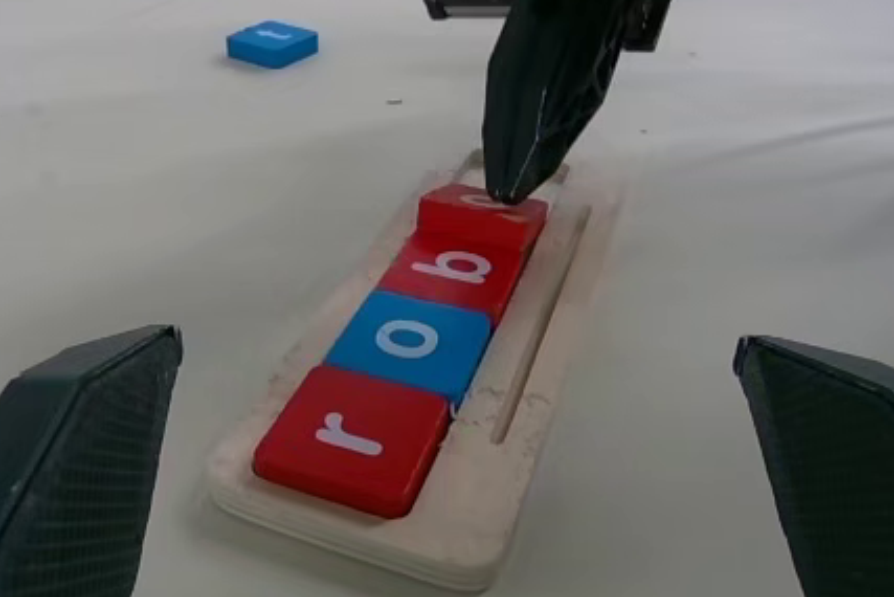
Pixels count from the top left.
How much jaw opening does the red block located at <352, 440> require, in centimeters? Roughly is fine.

3 centimeters

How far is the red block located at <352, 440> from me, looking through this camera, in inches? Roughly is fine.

7 inches

